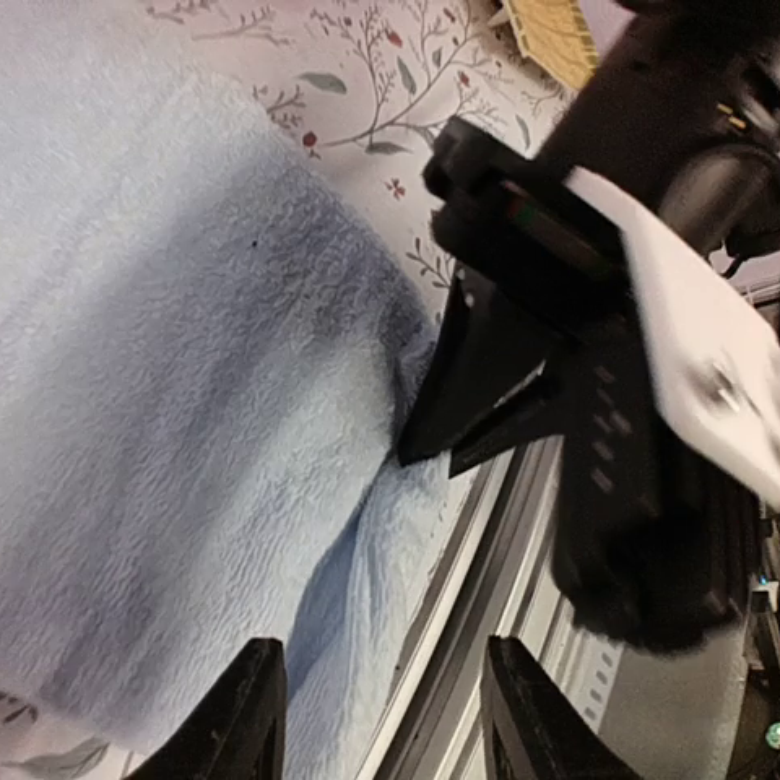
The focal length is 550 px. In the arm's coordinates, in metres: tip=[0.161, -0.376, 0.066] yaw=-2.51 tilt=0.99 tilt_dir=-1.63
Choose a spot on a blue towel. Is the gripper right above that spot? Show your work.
Blue towel: at (148, 353)
Where the gripper would land: (221, 614)
Offset right in the picture ≈ -0.024 m
Offset up in the picture ≈ 0.070 m
Picture right, in the arm's axes = (cos(yaw), sin(yaw)) = (cos(-2.51), sin(-2.51)) = (-0.807, -0.590)
Picture up, in the arm's axes = (-sin(yaw), cos(yaw)) = (0.590, -0.807)
Move = offset right × picture right + offset up × picture up = -0.024 × (-0.807, -0.590) + 0.070 × (0.590, -0.807) = (0.061, -0.042) m
New position = tip + move = (0.161, -0.376) + (0.061, -0.042) = (0.222, -0.418) m
Length of the move = √(0.061² + (-0.042)²) = 0.074 m
Lined up (within 0.02 m)? 0.074 ≥ 0.02, so no
